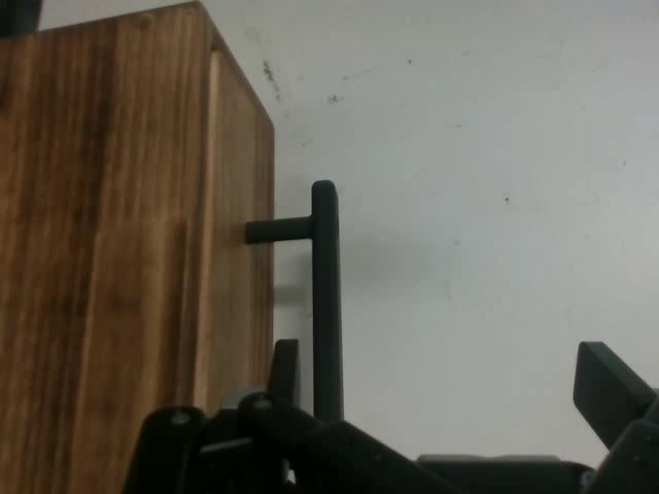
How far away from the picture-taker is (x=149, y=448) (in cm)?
11.2

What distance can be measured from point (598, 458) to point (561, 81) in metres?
0.244

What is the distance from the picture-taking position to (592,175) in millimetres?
404

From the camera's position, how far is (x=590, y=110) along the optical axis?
0.418 metres

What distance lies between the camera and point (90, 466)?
274 mm

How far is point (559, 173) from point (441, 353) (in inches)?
5.57

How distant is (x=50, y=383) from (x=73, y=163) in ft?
0.364

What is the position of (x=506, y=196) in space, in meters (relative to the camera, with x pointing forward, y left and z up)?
(0.412, -0.116, 0.033)

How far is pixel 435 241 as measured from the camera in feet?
1.352

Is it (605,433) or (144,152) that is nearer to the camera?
(605,433)

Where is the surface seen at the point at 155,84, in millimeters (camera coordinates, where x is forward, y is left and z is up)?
(325, 90, 84)

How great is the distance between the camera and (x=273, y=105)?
1.547 feet

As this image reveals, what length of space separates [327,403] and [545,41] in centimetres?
29.5

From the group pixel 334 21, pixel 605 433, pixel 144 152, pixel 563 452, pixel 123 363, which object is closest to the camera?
pixel 605 433

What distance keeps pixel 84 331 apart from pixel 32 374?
1.25 inches

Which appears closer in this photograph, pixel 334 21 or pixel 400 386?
pixel 400 386

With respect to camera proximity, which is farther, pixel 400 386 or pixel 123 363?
pixel 400 386

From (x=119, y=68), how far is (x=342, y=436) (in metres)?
0.281

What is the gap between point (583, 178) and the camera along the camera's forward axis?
1.327 feet

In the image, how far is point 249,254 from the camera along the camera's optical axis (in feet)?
1.213

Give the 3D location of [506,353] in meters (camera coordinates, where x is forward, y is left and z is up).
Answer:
(0.381, -0.107, -0.065)

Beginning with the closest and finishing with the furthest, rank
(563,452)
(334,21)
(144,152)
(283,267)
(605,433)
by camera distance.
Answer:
1. (605,433)
2. (144,152)
3. (563,452)
4. (283,267)
5. (334,21)

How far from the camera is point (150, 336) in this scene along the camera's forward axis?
284 millimetres
